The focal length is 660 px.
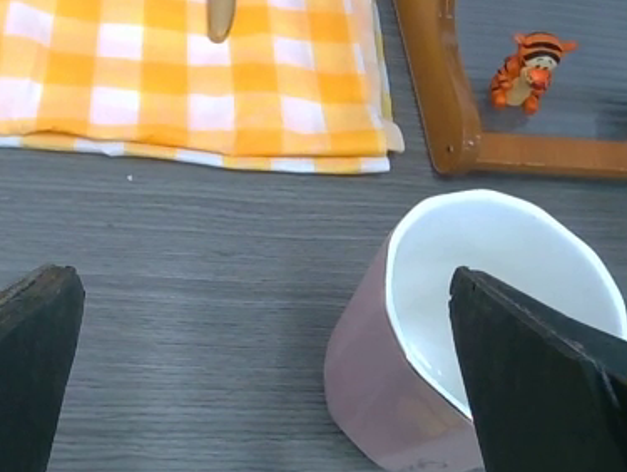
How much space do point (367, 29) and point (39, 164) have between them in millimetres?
216

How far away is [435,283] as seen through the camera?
26.5 centimetres

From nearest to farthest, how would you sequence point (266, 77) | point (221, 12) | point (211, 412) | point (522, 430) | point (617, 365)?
point (617, 365), point (522, 430), point (211, 412), point (266, 77), point (221, 12)

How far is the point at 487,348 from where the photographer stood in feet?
0.424

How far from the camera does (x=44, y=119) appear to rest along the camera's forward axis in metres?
0.316

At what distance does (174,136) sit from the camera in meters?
0.331

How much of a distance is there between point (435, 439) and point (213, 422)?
0.352ft

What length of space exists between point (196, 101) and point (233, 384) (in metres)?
0.151

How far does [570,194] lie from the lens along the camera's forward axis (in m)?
0.387

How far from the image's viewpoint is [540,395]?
0.105m

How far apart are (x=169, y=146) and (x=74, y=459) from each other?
0.507ft

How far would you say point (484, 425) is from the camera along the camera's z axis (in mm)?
131

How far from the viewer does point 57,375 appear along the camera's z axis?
133 millimetres

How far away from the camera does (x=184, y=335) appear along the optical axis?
292 mm

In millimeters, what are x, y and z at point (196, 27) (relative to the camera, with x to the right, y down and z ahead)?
(-69, -123, 379)

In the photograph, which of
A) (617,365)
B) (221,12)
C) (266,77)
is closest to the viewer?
(617,365)

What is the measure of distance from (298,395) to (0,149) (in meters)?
0.186

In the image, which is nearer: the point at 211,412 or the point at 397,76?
the point at 211,412

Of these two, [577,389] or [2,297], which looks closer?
[577,389]

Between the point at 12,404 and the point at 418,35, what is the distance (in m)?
0.341

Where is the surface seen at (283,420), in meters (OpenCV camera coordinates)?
(-0.013, 0.079, 0.284)

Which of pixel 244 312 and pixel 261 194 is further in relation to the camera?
pixel 261 194

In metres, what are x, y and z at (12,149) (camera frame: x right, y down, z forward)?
(-0.149, -0.043, 0.315)
